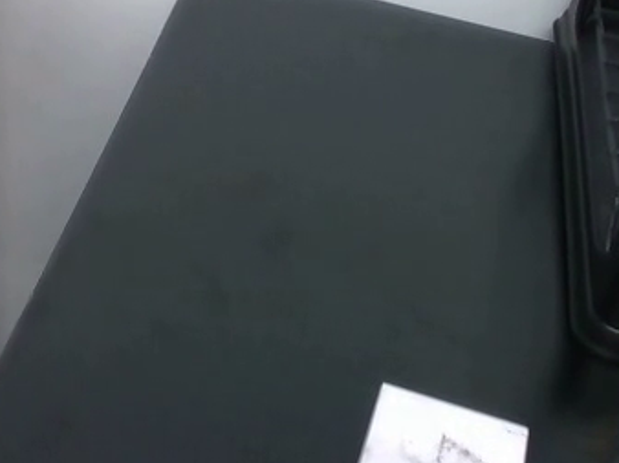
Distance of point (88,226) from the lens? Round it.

46 cm.

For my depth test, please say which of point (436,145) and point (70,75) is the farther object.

Point (70,75).

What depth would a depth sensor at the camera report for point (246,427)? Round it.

39 cm.

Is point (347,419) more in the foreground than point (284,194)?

Yes.

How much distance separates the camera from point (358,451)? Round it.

39 cm.

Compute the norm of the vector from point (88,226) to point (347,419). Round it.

14 cm.

